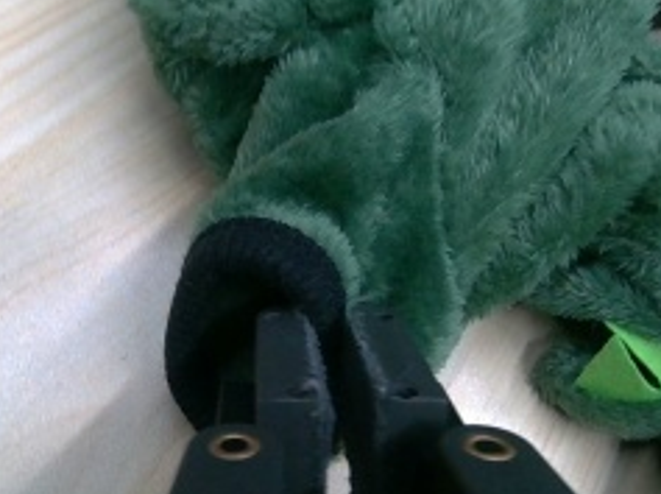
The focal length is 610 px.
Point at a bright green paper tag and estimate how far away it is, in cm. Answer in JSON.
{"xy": [634, 375], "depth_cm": 12.9}
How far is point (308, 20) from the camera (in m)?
0.11
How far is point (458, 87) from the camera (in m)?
0.12
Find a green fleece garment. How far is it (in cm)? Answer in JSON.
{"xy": [514, 157], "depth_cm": 12.3}
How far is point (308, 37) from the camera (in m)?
0.11
